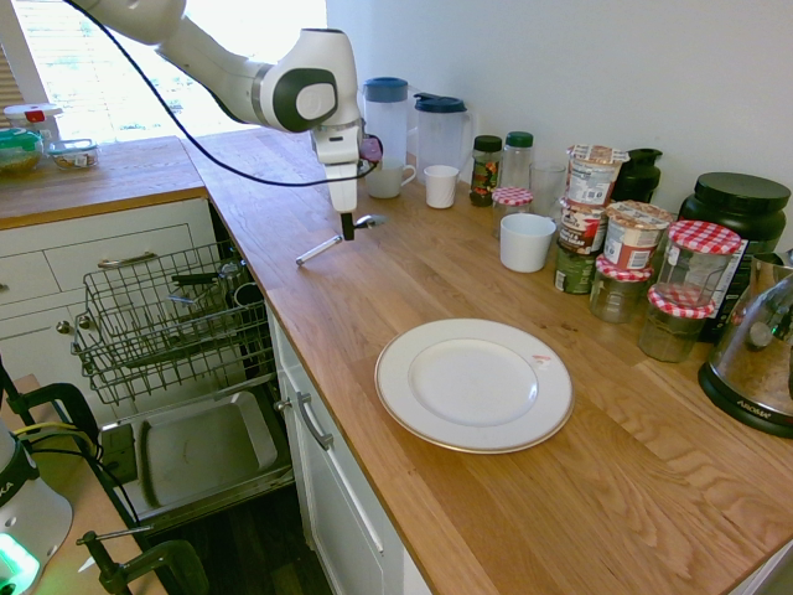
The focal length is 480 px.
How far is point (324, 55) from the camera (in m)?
0.67
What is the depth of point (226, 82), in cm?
68.5
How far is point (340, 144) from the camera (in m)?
0.73
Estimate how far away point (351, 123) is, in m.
0.74
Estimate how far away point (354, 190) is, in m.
0.74
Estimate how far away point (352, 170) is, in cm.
73.2
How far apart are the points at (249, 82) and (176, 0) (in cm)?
17.3
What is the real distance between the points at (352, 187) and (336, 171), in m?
0.03
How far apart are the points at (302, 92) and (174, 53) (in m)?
0.17
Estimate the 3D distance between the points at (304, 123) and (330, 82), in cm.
6.9
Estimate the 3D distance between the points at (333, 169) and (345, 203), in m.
0.06
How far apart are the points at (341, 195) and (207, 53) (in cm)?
26.1
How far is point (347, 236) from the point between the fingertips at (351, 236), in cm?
1.2
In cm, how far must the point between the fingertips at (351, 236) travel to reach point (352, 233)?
1.4
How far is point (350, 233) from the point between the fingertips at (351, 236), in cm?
1.4
